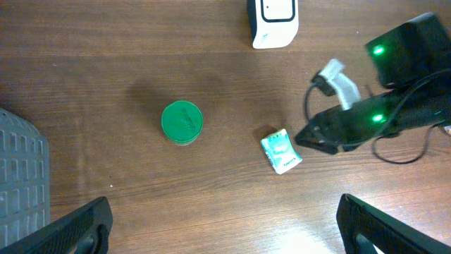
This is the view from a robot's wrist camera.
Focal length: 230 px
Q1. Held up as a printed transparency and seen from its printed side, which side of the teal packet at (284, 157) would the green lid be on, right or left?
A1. left

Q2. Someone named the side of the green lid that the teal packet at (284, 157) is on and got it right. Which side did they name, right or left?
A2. right

